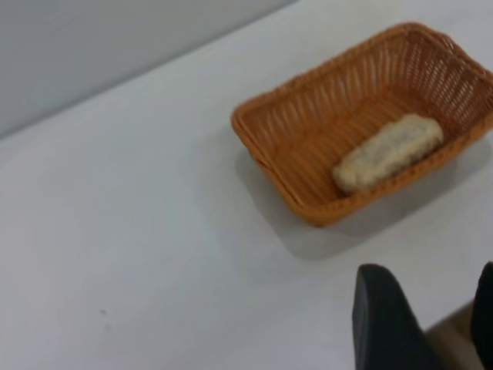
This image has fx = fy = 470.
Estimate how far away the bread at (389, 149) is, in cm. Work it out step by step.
Real size ≈ 14.9 cm
Opposite edges: (336, 184), (435, 120)
Apparent size = √((435 − 336)² + (184 − 120)²) = 118 px
Distance = focal length × real size / apparent size = 470 × 14.9 / 118 = 59.3 cm
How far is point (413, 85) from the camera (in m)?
0.661
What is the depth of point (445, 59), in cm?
60.6
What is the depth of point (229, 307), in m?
0.530
